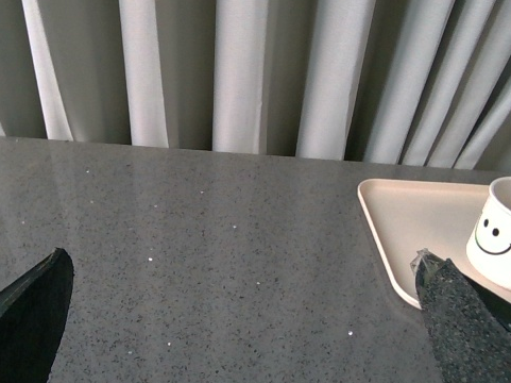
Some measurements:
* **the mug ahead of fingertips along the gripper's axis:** 238 millimetres
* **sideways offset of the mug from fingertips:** 281 millimetres right
